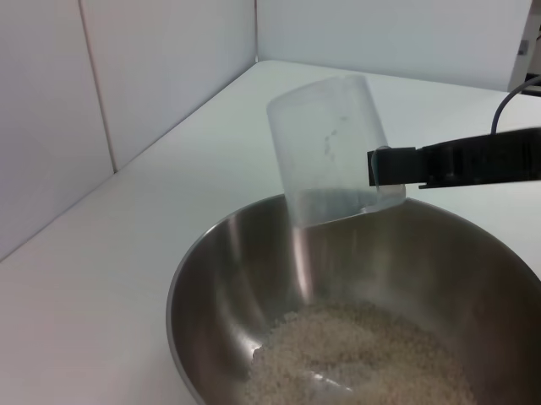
Prompt: Say how much deeper the spot at x=423, y=135 sits than the spot at x=50, y=258. Tell me briefly.
Response: How much farther the spot at x=423, y=135 is than the spot at x=50, y=258 from the camera: 17.8cm.

